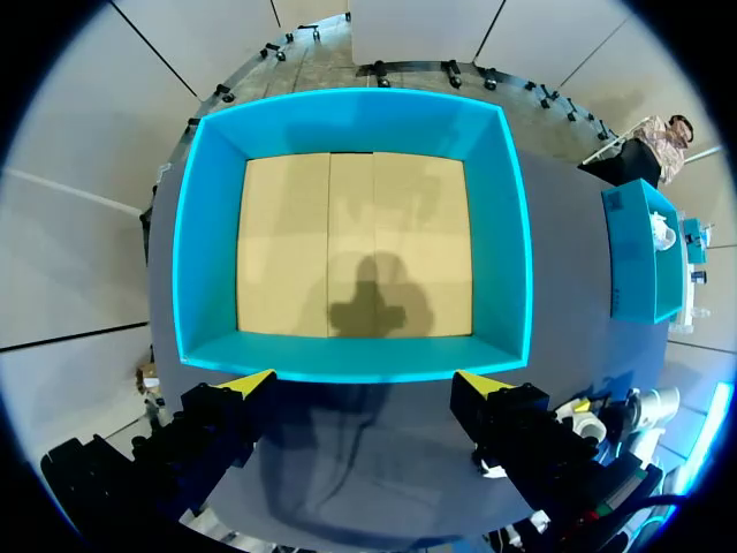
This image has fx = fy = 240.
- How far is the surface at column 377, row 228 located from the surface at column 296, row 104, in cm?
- 20.2 centimetres
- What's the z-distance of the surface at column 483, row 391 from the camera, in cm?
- 7.5 centimetres
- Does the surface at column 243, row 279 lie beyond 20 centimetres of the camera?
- yes
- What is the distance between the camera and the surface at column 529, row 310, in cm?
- 20.5 centimetres
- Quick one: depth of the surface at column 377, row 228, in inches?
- 13.4 inches
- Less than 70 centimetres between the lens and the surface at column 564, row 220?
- yes
